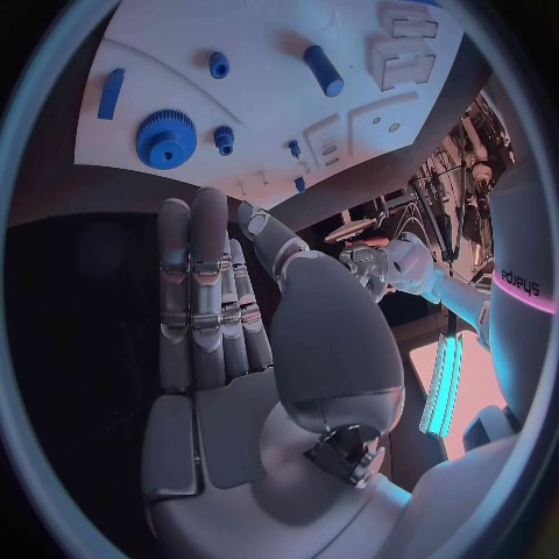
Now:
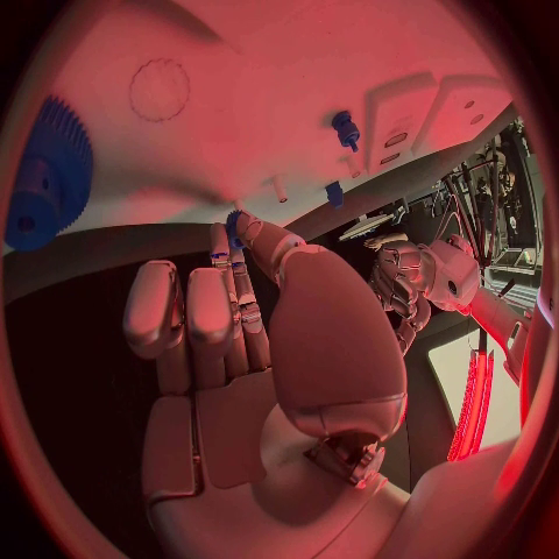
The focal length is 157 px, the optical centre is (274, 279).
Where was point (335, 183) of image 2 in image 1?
[300, 178]
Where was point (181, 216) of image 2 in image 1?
[210, 185]
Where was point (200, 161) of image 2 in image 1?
[229, 159]
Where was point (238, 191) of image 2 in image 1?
[242, 177]
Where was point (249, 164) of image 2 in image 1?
[249, 163]
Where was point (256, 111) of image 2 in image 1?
[254, 142]
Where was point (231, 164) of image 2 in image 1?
[241, 162]
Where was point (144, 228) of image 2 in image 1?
[189, 189]
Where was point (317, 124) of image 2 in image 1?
[280, 146]
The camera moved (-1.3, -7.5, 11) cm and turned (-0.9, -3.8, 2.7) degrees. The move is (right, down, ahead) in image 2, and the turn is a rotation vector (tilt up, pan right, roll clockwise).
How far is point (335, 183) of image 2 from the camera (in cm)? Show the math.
Match in image 1: (300, 178)
Lens distortion: too large to triangulate
Depth ≈ 17.1 cm
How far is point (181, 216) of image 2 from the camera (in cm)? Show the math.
Match in image 1: (210, 185)
Lens distortion: too large to triangulate
Depth ≈ 11.5 cm
